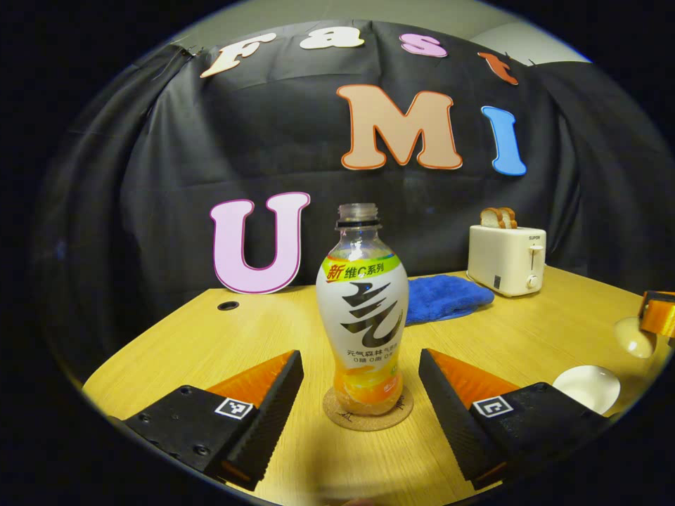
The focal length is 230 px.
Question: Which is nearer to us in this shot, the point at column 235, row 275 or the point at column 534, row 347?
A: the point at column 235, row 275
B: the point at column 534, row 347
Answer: B

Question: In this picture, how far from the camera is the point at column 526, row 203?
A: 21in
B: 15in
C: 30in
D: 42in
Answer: A

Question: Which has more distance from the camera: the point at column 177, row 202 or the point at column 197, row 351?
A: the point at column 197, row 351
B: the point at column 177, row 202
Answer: B

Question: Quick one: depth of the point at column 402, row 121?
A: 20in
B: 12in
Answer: A

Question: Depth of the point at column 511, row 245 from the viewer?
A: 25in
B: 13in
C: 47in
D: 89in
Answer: B

